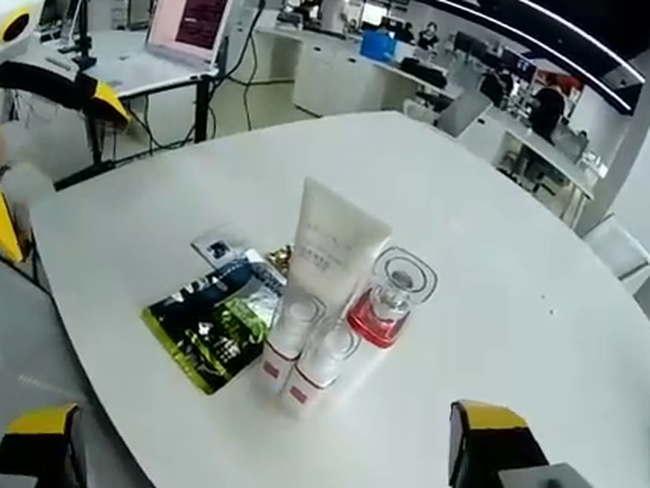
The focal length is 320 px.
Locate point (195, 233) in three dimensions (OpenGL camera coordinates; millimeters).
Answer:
(-168, 15, -394)

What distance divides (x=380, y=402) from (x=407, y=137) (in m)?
0.81

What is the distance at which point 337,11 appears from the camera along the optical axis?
136.67 inches

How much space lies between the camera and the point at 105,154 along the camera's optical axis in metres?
1.59

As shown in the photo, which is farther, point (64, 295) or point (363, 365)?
point (64, 295)

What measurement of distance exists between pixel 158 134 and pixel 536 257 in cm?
202.6

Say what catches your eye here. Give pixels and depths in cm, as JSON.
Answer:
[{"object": "black-green packet", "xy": [216, 323], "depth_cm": 30.3}, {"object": "white table", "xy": [530, 342], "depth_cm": 40.9}, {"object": "monitor", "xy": [193, 9], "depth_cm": 52.9}, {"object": "white tube", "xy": [333, 244], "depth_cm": 19.6}]

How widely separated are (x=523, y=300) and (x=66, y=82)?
0.67 metres

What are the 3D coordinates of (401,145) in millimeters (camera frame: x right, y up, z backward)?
(218, 271, -844)

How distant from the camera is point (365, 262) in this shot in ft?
0.62

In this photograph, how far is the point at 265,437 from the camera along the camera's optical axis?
0.768 feet

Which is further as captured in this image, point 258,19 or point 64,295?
point 258,19

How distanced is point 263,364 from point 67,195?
1.387ft

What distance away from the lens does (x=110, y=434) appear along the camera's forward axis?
0.640 feet

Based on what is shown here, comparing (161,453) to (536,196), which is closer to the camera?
(161,453)

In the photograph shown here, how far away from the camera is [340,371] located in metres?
0.20

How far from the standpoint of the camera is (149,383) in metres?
0.24

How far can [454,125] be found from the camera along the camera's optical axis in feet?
6.05
